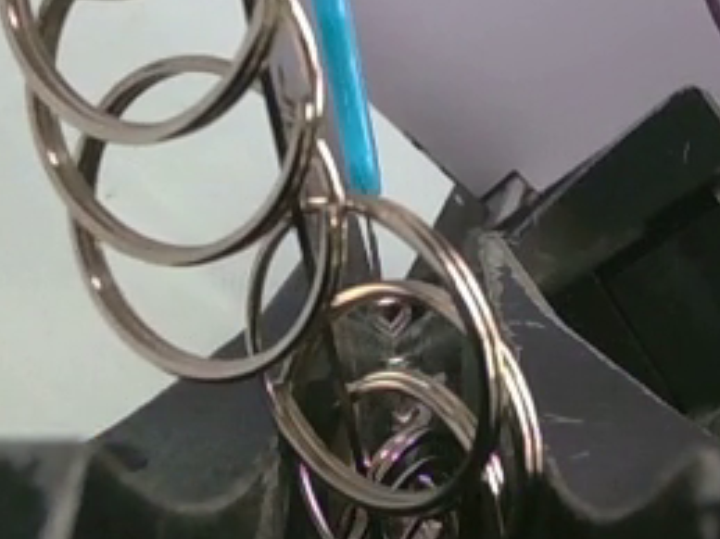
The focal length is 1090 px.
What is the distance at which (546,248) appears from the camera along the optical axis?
25.5cm

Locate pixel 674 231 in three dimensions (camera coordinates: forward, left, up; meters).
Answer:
(0.255, -0.075, 0.009)

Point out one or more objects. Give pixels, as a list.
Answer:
- rings (120, 48)

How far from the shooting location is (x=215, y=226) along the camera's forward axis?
616mm

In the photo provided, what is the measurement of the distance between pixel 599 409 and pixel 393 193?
674 millimetres

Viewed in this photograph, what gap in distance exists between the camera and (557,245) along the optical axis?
0.837ft

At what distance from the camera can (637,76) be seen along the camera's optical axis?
805 mm

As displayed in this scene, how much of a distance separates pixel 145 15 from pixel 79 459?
690mm

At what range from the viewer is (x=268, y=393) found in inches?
3.71

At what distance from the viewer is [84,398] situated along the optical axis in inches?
19.44

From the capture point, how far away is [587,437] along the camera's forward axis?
0.270 ft

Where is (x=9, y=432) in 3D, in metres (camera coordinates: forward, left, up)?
(0.460, 0.141, -0.064)

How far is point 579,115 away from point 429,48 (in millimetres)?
130

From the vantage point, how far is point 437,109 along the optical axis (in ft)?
2.862
